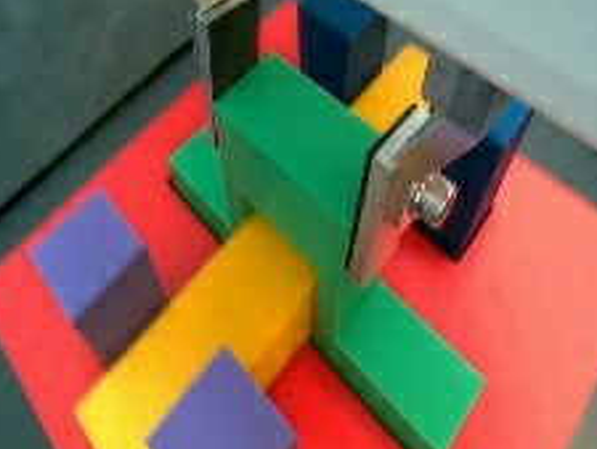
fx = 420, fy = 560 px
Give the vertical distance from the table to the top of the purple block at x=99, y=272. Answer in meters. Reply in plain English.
It reaches 0.109m.

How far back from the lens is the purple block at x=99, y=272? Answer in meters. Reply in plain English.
Looks like 0.136m.

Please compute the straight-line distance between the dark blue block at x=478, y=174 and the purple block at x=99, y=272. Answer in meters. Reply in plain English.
Best guess: 0.140m.

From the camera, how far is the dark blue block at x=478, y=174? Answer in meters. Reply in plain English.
Looks like 0.158m.

